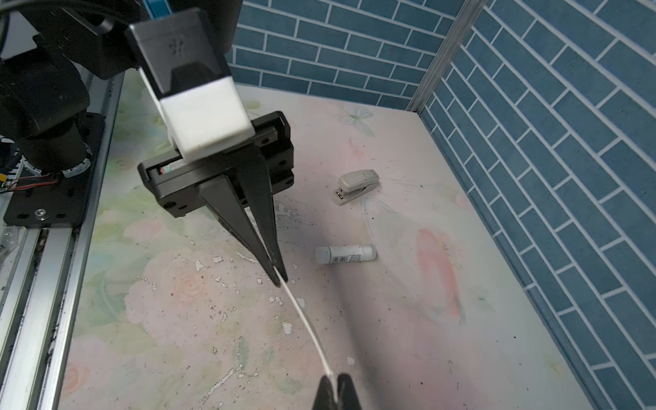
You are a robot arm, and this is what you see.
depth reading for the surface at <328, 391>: 8.1 cm
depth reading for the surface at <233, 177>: 19.4 cm
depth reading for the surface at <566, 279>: 50.3 cm
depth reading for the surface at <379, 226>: 51.8 cm
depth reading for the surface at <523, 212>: 58.3 cm
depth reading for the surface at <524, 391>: 40.6 cm
